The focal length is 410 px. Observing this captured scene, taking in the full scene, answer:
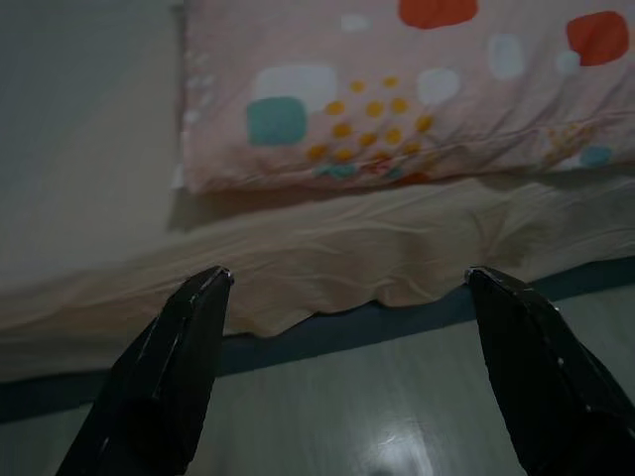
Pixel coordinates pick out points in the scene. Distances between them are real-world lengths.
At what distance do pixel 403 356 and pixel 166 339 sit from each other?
736 millimetres

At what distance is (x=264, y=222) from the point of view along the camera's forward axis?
42.5 centimetres

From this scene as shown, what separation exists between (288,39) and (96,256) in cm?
30.9

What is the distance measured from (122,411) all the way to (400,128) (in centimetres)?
34.0

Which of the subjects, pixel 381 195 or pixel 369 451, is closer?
pixel 381 195

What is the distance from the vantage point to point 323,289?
1.701 ft

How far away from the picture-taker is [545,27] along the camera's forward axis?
38.6 centimetres

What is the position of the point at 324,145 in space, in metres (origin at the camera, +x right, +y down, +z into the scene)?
(0.004, -0.082, 0.363)

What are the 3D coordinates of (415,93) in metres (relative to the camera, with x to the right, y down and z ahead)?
(0.085, -0.129, 0.365)

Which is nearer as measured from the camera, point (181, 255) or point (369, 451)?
point (181, 255)

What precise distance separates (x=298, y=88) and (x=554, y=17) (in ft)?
0.855

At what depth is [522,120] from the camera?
1.202 ft

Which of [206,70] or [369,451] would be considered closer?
[206,70]

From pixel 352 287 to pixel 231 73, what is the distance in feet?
0.954

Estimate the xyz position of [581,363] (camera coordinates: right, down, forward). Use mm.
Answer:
(46, 22, 70)

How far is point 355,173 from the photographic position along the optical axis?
1.244 ft

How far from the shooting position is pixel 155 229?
1.453 feet

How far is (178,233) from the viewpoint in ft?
1.414

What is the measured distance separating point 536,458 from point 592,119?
1.285ft

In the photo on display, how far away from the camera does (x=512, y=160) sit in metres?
0.382

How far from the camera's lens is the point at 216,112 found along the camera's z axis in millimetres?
376
